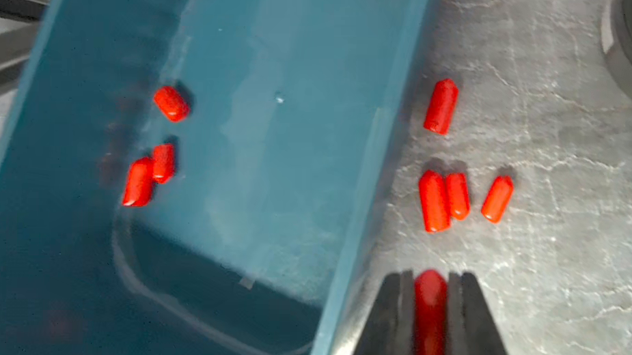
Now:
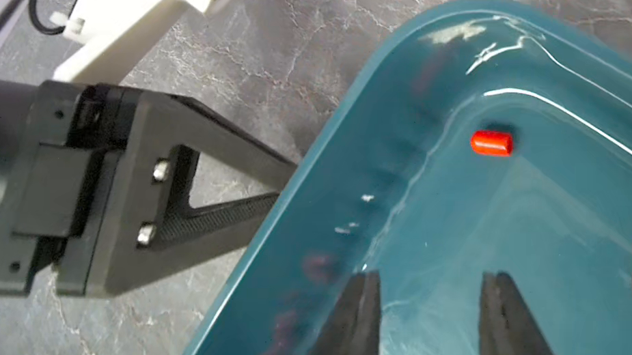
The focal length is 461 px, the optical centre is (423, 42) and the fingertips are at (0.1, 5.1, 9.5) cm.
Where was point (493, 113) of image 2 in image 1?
out of view
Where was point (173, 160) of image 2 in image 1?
out of view
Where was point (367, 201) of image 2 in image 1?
[158, 11]
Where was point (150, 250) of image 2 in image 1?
out of view
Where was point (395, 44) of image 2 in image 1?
out of view
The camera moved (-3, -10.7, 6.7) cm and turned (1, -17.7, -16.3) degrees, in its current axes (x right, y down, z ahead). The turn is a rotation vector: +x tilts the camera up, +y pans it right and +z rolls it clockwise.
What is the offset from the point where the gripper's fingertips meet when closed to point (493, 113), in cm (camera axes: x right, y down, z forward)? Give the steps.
In image 1: out of view, so can't triangulate
Estimated depth ≈ 21.3 cm
Right of the camera ≈ 3.2 cm
Down from the camera ≈ 3.0 cm
From the fingertips = (right, down, depth) - fingertips = (3.2, 3.0, 21.3) - (0.1, 5.1, 9.5) = (3.1, -2.1, 11.8) cm
Between the fingers? no
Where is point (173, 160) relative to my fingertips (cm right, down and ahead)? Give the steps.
In image 1: out of view, so can't triangulate
Estimated depth ≈ 17.4 cm
Right of the camera ≈ -9.5 cm
Down from the camera ≈ 4.1 cm
From the fingertips = (right, down, depth) - fingertips = (-9.5, 4.1, 17.4) - (0.1, 5.1, 9.5) = (-9.6, -1.0, 7.9) cm
Between the fingers? no
